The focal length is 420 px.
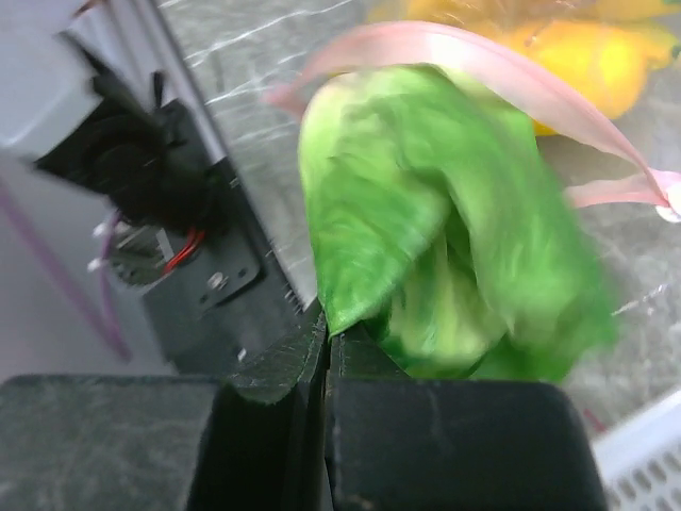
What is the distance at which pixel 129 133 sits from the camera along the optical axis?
0.249 meters

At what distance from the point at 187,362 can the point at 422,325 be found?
0.889 feet

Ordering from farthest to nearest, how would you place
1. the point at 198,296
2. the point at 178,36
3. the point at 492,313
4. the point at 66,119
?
the point at 178,36 → the point at 198,296 → the point at 66,119 → the point at 492,313

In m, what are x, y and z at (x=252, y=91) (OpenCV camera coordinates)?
(-0.087, -0.147, 0.379)

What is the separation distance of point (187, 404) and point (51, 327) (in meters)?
0.462

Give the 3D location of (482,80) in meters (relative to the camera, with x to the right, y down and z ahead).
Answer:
(0.053, -0.068, 0.163)

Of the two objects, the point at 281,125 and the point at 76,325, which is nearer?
the point at 281,125

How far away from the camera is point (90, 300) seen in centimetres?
38.9

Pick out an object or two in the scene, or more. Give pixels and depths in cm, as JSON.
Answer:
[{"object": "pinkish zip strip", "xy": [479, 59], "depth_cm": 16.1}, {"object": "green lettuce", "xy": [447, 245], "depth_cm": 13.7}]

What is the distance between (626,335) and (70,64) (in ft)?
1.146

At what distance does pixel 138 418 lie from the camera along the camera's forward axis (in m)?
0.032

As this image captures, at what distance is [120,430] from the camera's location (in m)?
0.031

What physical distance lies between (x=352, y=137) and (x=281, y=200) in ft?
0.700

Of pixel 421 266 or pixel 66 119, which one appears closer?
pixel 421 266

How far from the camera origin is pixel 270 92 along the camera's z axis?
372 mm

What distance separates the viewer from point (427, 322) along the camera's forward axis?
129 mm

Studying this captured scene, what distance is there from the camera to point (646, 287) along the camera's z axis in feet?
0.832

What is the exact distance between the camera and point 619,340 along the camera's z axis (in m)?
0.253
